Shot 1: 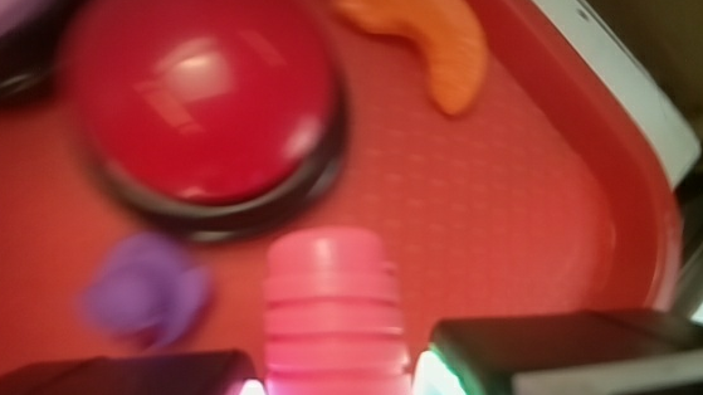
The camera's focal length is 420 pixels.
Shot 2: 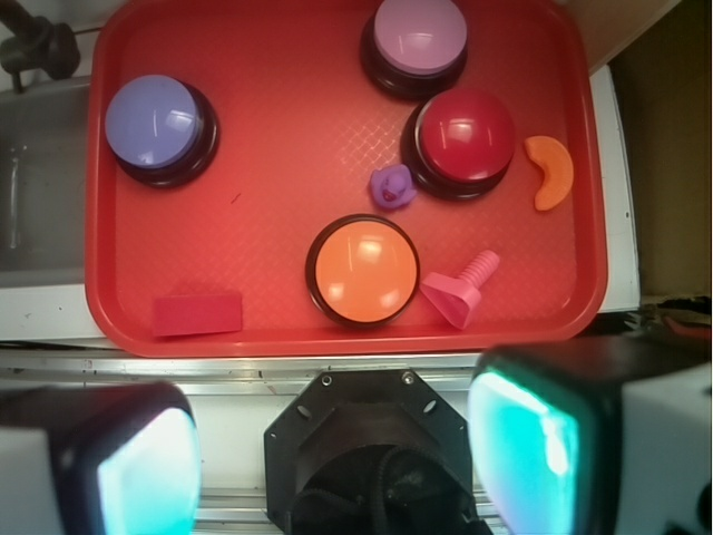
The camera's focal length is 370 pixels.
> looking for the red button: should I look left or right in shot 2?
right
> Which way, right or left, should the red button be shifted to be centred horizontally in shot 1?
right
